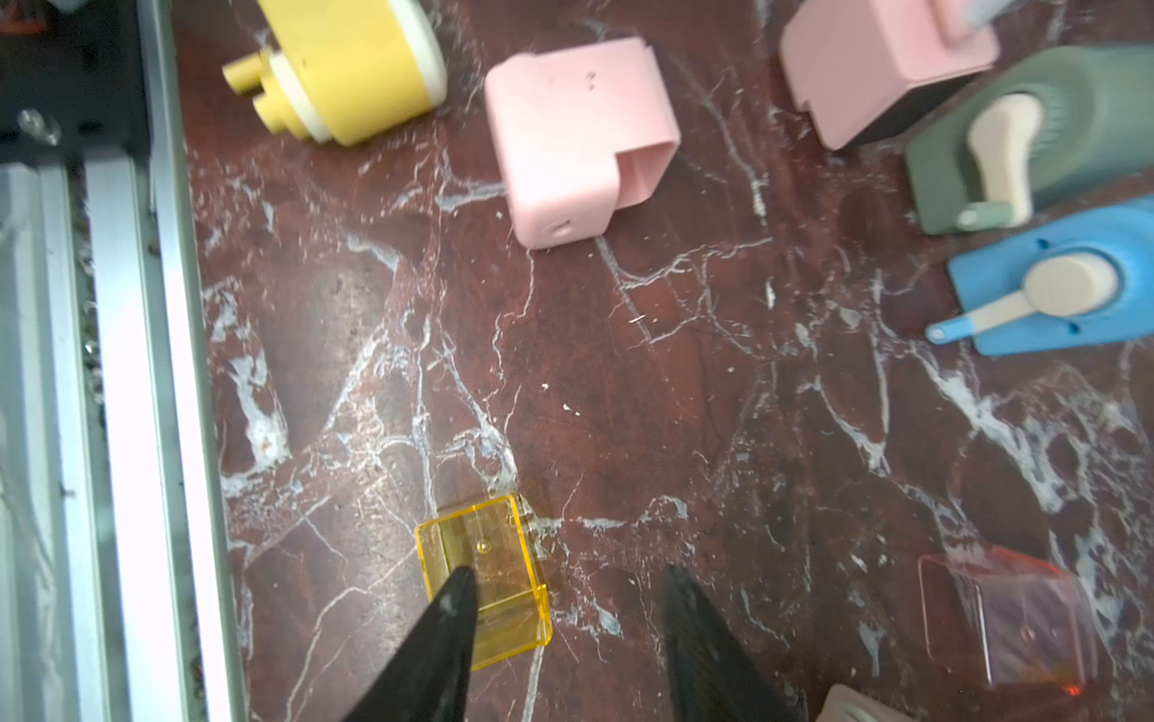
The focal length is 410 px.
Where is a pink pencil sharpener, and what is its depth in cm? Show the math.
Position in the image: (583, 124)
Opposite edges: (497, 159), (674, 117)
Apparent size = sqrt((674 - 497)^2 + (159 - 117)^2) = 182 px
True size: about 7.9 cm
Distance = focal length * true size / apparent size = 410 * 7.9 / 182 = 17.8 cm
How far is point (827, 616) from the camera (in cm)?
21.4
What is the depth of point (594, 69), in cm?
17.7
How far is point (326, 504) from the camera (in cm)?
19.7
